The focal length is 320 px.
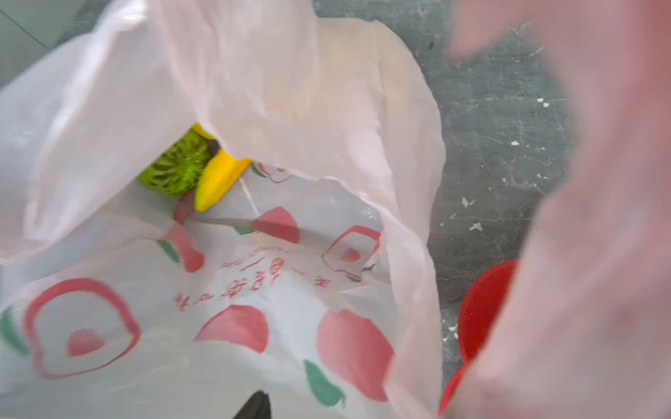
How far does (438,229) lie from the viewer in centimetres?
28.9

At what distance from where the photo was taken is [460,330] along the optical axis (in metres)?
0.212

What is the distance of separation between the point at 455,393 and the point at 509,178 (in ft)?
0.832

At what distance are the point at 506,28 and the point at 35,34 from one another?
67.7cm

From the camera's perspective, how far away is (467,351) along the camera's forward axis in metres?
0.207

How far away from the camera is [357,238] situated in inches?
11.90

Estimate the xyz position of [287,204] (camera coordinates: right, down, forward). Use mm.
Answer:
(-47, -4, 330)

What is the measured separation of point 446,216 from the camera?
11.47 inches

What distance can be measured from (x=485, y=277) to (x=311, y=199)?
0.178 metres

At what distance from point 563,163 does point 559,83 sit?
0.084 meters

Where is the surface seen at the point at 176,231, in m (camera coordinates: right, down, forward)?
(-0.147, 0.020, 0.312)

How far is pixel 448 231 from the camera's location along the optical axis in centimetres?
28.6

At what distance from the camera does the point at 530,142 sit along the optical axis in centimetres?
29.7

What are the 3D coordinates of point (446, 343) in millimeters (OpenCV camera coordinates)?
(94, 106, 256)

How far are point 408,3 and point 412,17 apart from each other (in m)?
0.021

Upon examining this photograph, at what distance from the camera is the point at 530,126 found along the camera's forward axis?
0.992 ft

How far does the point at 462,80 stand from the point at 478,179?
11.0 centimetres

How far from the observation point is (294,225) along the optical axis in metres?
0.320
